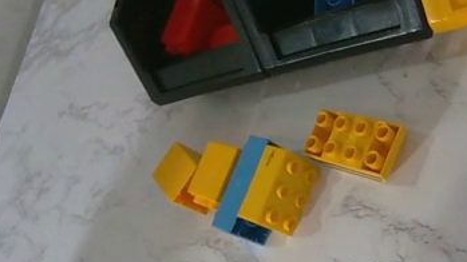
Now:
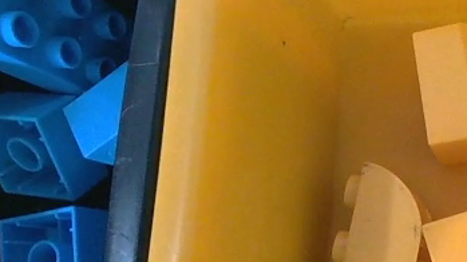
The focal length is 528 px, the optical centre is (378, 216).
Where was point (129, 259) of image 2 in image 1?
out of view
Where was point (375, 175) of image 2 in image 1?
out of view
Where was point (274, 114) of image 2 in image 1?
out of view
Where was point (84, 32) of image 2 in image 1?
out of view
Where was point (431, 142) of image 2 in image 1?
out of view
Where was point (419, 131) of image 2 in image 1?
out of view
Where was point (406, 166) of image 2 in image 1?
out of view
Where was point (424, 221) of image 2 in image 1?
out of view
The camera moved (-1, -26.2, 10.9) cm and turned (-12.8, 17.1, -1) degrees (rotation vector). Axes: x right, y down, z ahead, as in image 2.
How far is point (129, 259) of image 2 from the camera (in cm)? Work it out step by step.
In image 1: out of view, so can't triangulate
Estimated depth ~ 10.5 cm
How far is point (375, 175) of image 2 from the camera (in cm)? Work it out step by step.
In image 1: out of view, so can't triangulate
Estimated depth ~ 14.0 cm
